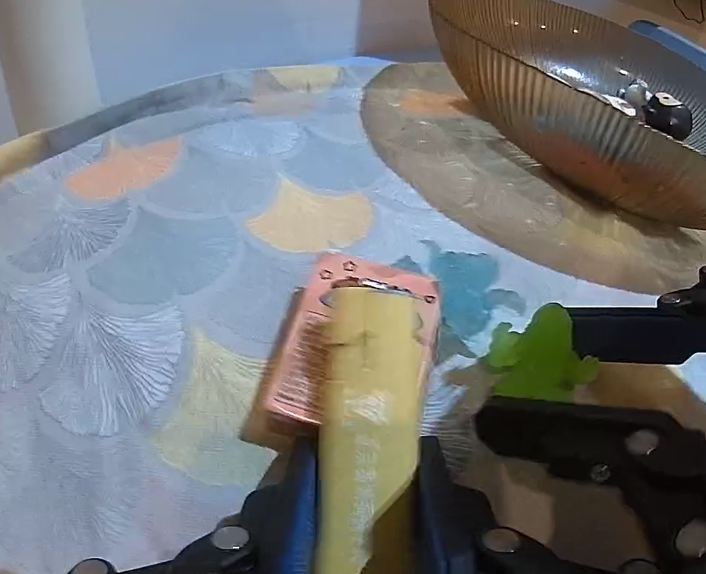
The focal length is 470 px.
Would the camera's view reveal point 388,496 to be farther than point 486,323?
No

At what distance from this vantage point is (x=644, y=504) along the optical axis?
7.2cm

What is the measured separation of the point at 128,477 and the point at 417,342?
8.9 cm

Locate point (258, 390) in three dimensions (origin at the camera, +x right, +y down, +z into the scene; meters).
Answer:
(-0.028, 0.031, 0.135)

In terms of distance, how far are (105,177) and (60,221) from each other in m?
0.03

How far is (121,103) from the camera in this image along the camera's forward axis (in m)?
0.21

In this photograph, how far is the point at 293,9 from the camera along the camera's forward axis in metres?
0.31

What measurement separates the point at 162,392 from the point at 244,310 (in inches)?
1.51

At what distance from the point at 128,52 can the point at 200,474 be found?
27.5 centimetres

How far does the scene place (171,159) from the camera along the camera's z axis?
0.642 ft

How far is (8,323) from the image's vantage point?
134 mm

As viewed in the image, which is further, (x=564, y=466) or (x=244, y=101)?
(x=244, y=101)

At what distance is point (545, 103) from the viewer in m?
0.17

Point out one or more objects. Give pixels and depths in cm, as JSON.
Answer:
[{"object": "yellow tube", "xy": [369, 424], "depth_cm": 10.3}, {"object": "pink box", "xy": [304, 356], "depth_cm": 12.4}, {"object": "patterned table", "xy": [65, 280], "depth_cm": 14.5}]

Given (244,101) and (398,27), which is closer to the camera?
(244,101)

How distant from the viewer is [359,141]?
238 millimetres

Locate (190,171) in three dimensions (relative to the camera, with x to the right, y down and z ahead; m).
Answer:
(-0.071, -0.051, 0.192)

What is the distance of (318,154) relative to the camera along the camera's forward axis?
0.22 meters
